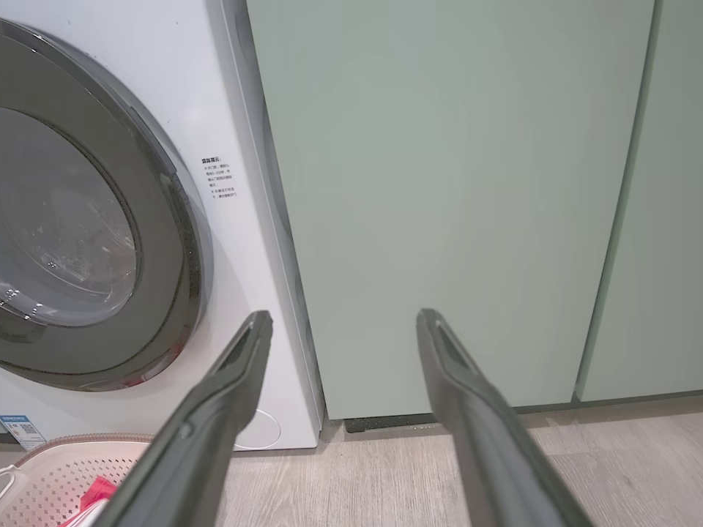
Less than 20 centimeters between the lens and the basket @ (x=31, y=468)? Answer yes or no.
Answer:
no
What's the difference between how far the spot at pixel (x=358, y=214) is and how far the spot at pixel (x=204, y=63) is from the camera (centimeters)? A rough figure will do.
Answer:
8
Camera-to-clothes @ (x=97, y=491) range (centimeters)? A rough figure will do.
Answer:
57
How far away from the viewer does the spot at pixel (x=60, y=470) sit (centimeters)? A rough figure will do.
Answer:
56
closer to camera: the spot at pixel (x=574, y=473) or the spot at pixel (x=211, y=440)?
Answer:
spot at pixel (x=211, y=440)
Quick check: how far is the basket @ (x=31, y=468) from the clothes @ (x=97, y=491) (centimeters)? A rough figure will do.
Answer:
11
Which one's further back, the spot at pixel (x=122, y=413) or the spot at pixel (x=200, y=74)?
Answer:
spot at pixel (x=122, y=413)
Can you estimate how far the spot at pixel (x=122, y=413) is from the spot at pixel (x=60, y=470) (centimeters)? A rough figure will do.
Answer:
13
